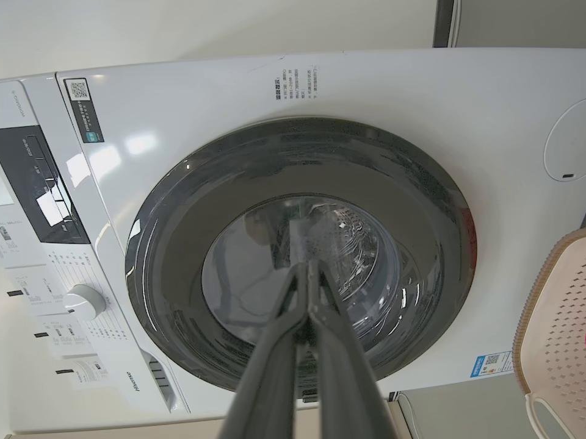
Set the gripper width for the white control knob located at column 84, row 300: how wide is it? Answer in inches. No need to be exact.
I'd estimate 2 inches.
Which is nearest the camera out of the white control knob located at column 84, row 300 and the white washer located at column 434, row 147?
The white washer.
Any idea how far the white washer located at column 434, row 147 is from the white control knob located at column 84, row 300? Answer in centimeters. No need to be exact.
Somewhere around 58 centimeters.
